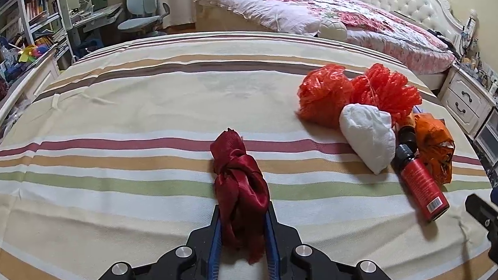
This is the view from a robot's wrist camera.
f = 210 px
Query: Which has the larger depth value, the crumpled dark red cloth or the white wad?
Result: white wad
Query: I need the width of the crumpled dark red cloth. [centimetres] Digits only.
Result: 2.7
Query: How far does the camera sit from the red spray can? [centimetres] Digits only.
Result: 12.3
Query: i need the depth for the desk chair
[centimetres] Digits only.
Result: 168.6
